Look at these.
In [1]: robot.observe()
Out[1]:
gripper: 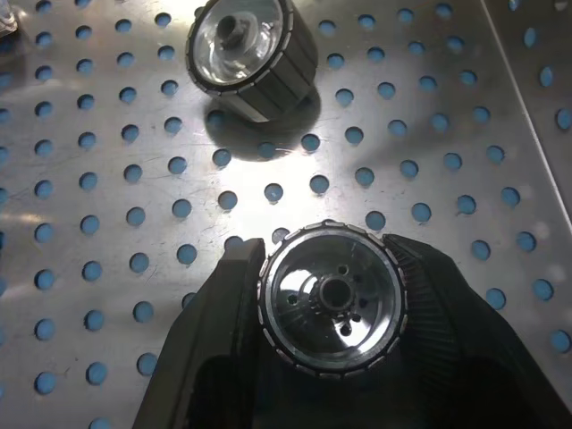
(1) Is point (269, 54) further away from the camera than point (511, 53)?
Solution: Nope.
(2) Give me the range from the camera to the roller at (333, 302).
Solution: Approximately 3.5 inches.
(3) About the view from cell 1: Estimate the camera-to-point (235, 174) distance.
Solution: Approximately 4.7 inches.
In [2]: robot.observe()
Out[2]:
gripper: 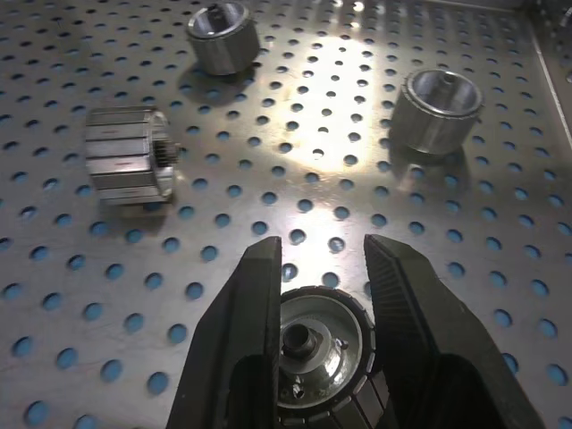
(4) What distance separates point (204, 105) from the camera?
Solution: Approximately 7.4 inches.
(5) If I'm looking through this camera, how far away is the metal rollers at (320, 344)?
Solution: Approximately 3.9 inches.
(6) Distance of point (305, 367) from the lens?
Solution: Approximately 3.8 inches.
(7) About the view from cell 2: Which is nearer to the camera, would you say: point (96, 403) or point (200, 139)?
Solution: Point (96, 403).
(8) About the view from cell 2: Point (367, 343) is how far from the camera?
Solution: Approximately 3.8 inches.
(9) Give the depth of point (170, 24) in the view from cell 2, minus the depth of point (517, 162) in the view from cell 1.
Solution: 4.7 inches.
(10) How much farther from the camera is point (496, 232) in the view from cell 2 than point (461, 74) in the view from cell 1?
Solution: 0.9 inches.
